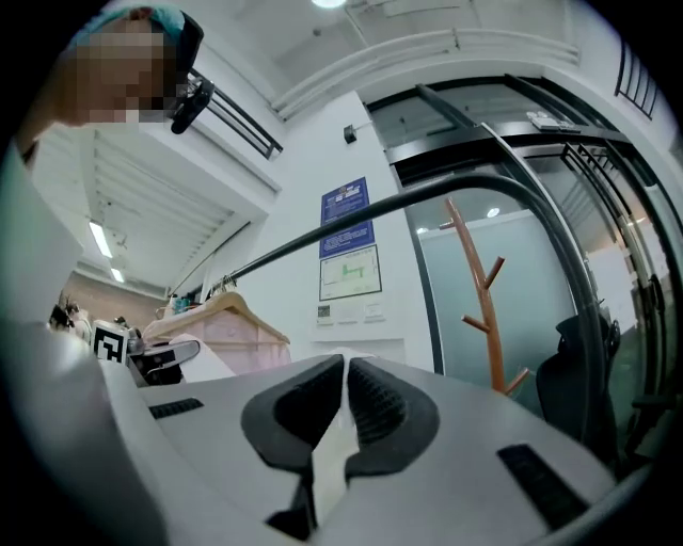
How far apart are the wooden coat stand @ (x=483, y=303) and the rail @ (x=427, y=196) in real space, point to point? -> About 12.7 inches.
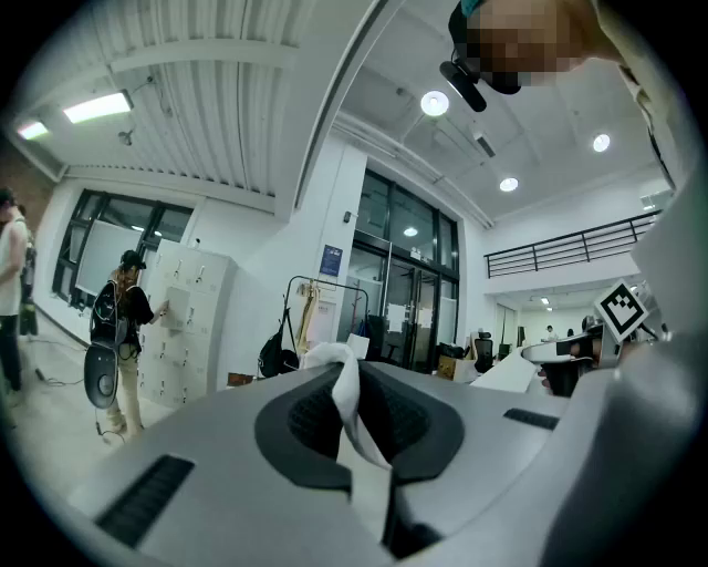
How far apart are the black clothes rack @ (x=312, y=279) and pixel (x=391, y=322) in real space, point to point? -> About 79.8 inches.
